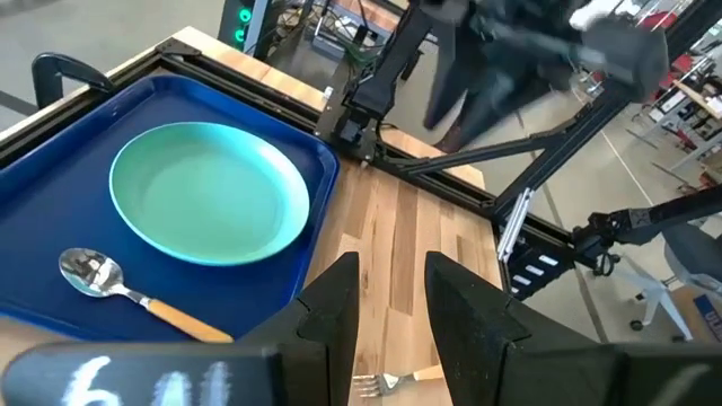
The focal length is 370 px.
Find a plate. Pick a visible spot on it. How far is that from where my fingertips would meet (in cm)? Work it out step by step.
Where the fingertips would meet: at (397, 270), depth ≈ 11.0 cm
Plate: at (209, 193), depth ≈ 51.9 cm
Forward = object depth - fingertip depth = 51.9 - 11.0 = 40.9 cm
Right of the fingertips ≈ -23.0 cm
Down from the fingertips ≈ -3.7 cm
Distance = √(forward² + right² + down²) = √(40.9² + (-23.0)² + (-3.7)²) = 47.1 cm
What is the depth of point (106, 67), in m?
1.85
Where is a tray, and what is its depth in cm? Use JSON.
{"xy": [59, 214], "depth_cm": 41.3}
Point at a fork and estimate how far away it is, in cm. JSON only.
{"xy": [377, 385], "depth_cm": 44.6}
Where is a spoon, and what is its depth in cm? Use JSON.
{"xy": [91, 271], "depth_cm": 37.4}
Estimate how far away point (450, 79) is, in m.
0.27
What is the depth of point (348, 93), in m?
0.68
